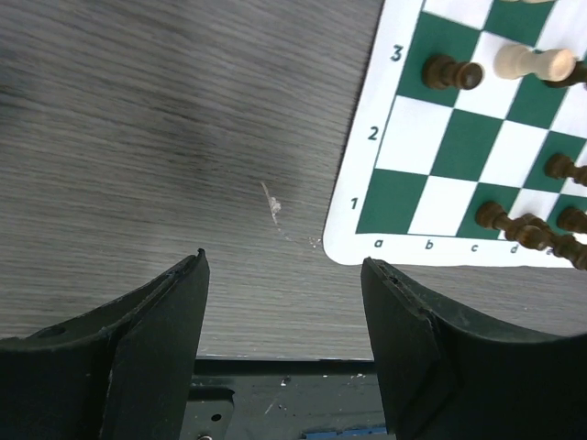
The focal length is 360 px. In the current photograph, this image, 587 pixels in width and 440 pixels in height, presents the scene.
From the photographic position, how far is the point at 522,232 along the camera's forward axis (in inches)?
7.86

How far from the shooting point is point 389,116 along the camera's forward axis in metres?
0.18

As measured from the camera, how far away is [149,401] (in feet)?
0.28

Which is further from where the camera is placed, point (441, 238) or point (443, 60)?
point (441, 238)

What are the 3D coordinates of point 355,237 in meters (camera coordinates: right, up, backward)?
(0.034, -0.009, -0.203)

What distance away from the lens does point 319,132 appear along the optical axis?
0.563ft

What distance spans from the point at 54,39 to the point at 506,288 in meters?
0.31

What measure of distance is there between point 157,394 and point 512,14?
22.0 centimetres

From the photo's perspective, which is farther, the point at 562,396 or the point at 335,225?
the point at 335,225

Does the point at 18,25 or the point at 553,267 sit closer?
the point at 18,25

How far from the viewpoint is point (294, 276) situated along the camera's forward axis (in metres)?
0.20

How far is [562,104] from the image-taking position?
0.21 metres

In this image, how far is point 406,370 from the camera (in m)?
0.10

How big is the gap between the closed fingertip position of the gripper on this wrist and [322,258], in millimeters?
58

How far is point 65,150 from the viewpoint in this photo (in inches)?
5.61

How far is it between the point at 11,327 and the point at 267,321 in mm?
125

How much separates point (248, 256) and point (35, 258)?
0.313 ft

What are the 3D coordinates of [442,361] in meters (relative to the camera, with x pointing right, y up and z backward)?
(0.031, -0.029, -0.074)

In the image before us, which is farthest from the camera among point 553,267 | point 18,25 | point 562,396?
point 553,267

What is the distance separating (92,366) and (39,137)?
11.5 cm

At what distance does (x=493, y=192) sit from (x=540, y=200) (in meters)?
0.04

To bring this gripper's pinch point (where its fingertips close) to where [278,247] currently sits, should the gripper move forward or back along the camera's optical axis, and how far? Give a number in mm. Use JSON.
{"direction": "forward", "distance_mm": 43}

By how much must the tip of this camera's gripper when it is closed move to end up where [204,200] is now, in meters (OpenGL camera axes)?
(-0.039, 0.028, -0.019)

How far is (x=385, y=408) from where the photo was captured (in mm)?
116

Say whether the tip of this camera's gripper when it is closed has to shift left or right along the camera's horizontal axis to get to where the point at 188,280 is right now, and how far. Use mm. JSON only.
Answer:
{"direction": "left", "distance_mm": 32}

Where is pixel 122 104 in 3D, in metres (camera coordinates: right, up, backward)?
(-0.068, 0.047, -0.142)

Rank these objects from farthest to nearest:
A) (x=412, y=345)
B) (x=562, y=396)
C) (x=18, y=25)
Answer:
(x=18, y=25)
(x=412, y=345)
(x=562, y=396)
